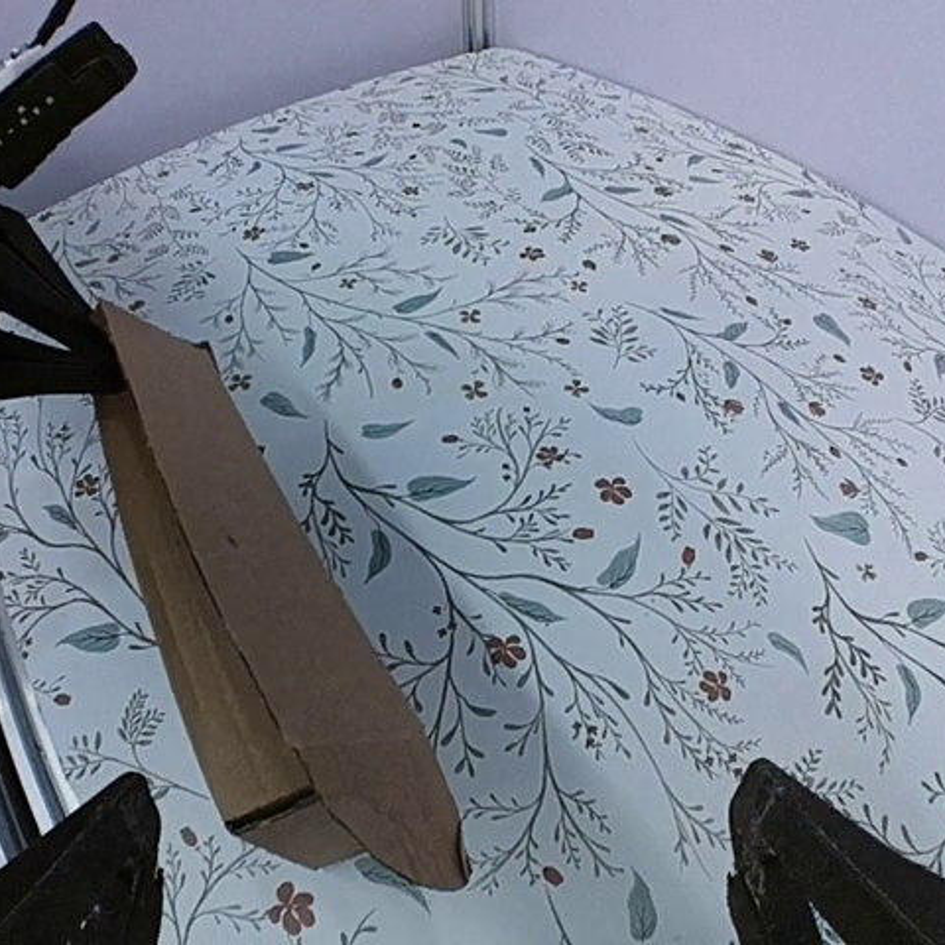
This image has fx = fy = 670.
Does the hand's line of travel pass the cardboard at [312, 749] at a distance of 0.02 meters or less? no
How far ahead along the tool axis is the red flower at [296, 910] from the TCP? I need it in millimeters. 55 millimeters
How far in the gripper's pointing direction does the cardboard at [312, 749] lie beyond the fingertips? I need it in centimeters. 3.4 centimeters
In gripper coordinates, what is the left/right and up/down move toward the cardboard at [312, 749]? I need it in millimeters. 28 millimeters to the left; 24 millimeters down
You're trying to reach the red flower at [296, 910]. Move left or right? left
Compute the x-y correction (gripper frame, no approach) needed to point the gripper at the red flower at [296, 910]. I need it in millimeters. 51 millimeters to the left; 142 millimeters down
